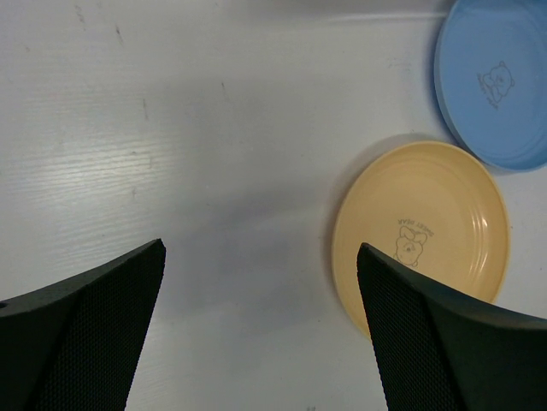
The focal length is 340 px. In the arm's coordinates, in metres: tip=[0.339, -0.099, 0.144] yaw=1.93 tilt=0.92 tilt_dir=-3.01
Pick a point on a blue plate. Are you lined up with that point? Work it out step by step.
Blue plate: at (500, 78)
Spot straight below the gripper: (221, 229)
Offset right in the picture ≈ 0.288 m
Offset up in the picture ≈ 0.157 m
Picture right, in the arm's axes = (cos(yaw), sin(yaw)) = (cos(1.93), sin(1.93)) = (-0.352, 0.936)
Picture up, in the arm's axes = (-sin(yaw), cos(yaw)) = (-0.936, -0.352)
Move = offset right × picture right + offset up × picture up = 0.288 × (-0.352, 0.936) + 0.157 × (-0.936, -0.352) = (-0.248, 0.214) m
Target = tip + move = (0.339, -0.099) + (-0.248, 0.214) = (0.091, 0.115) m
Distance to move = √((-0.248)² + 0.214²) = 0.328 m
Lined up (within 0.02 m)? 0.328 ≥ 0.02, so no
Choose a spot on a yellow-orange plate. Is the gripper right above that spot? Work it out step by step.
Yellow-orange plate: at (427, 236)
Spot straight below the gripper: (221, 229)
Offset right in the picture ≈ 0.203 m
Offset up in the picture ≈ -0.009 m
Picture right, in the arm's axes = (cos(yaw), sin(yaw)) = (cos(1.93), sin(1.93)) = (-0.352, 0.936)
Picture up, in the arm's axes = (-sin(yaw), cos(yaw)) = (-0.936, -0.352)
Move = offset right × picture right + offset up × picture up = 0.203 × (-0.352, 0.936) + (-0.009) × (-0.936, -0.352) = (-0.063, 0.193) m
Target = tip + move = (0.339, -0.099) + (-0.063, 0.193) = (0.276, 0.094) m
Distance to move = √((-0.063)² + 0.193²) = 0.203 m
Lined up (within 0.02 m)? 0.203 ≥ 0.02, so no
